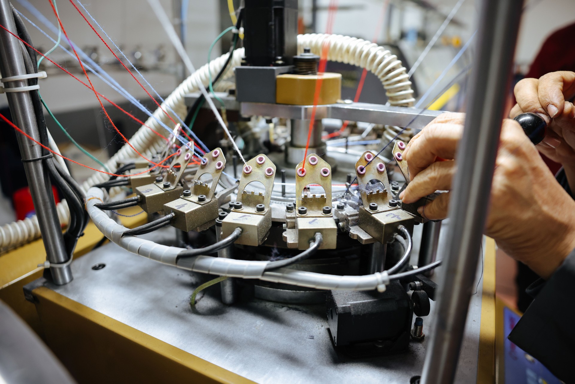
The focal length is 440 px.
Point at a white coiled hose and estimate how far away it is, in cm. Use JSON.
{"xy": [190, 85], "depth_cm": 61.9}
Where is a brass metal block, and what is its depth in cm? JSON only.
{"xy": [308, 88], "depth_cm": 51.8}
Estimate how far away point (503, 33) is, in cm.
24.6
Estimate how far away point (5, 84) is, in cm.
44.0
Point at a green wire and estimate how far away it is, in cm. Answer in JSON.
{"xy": [208, 61], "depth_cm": 62.7}
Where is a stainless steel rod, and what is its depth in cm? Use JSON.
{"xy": [429, 243], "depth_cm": 48.1}
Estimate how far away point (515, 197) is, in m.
0.35
